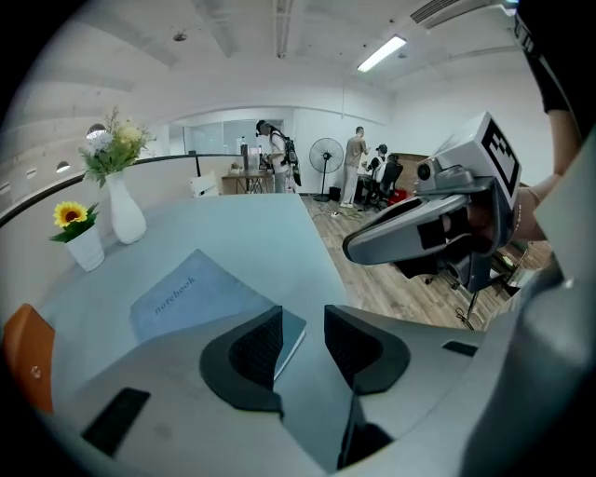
Query: Looking at this photo, what's the depth of the spot at 403,245? Answer in a sentence.
Result: The spot at 403,245 appears at a camera distance of 9.0 cm.
Query: hey which is further back, the spot at 392,295 or the spot at 243,177
Answer in a sentence.
Result: Of the spot at 392,295 and the spot at 243,177, the one with the larger depth is the spot at 243,177.
Query: Where in the image can you see a book?
Result: 185,296
